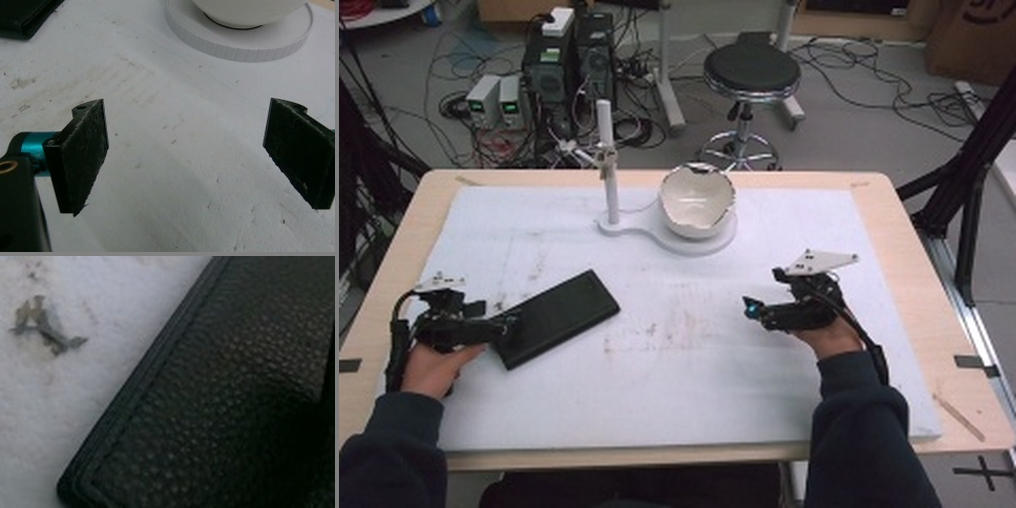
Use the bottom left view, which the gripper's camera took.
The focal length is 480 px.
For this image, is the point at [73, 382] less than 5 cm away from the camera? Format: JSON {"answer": false}
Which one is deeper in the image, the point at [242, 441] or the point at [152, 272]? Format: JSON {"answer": "point at [152, 272]"}
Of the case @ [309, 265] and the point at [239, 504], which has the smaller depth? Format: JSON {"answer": "point at [239, 504]"}
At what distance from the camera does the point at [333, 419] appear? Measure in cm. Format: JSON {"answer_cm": 10.0}
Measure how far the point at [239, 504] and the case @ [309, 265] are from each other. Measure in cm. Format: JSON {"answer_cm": 6.8}
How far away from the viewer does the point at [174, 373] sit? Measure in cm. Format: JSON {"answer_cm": 9.5}
